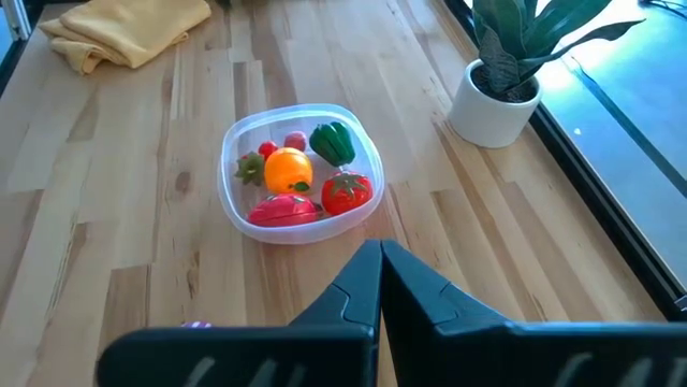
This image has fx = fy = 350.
**Question:** Project the fingertip-to-small red tomato at 347,188 vector onto the approach axis: how long is it? (in inches) Say it as you would aloud.
**Answer:** ten inches

**Question:** Determine whether the small red tomato at 347,188 is positioned to the right of the gripper in the frame.
**Answer:** no

